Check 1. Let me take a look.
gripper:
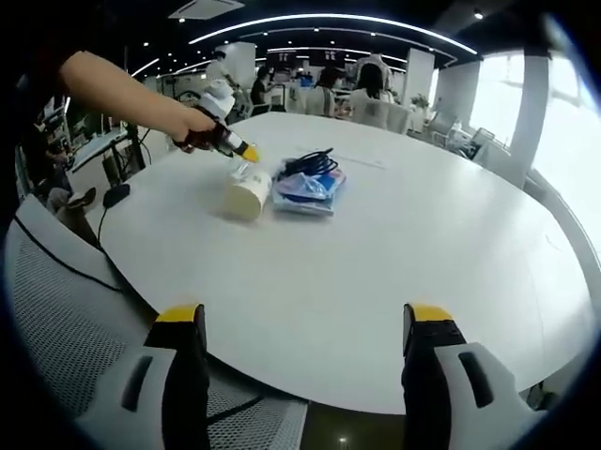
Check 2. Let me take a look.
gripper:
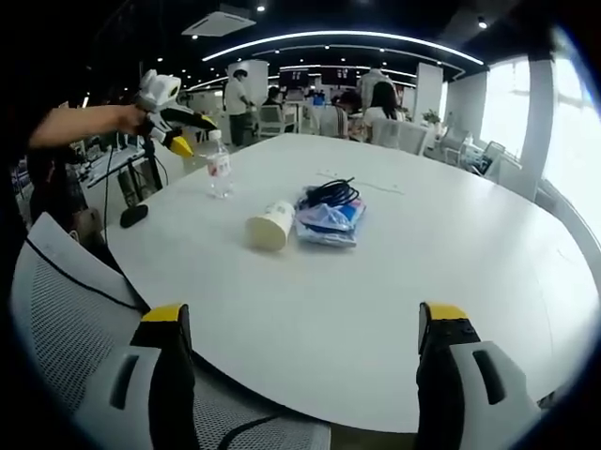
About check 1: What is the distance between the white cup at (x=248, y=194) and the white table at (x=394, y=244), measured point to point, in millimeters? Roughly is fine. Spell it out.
Two hundred forty-nine millimetres.
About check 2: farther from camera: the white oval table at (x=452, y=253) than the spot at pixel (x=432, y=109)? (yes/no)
No.
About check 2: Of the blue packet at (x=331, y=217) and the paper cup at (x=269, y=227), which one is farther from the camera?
The blue packet.
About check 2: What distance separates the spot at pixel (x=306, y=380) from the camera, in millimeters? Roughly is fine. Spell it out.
One hundred sixty-three millimetres.
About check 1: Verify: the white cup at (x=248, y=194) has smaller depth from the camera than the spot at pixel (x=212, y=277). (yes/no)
No.
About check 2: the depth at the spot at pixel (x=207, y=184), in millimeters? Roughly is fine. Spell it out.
Five hundred sixty-eight millimetres.
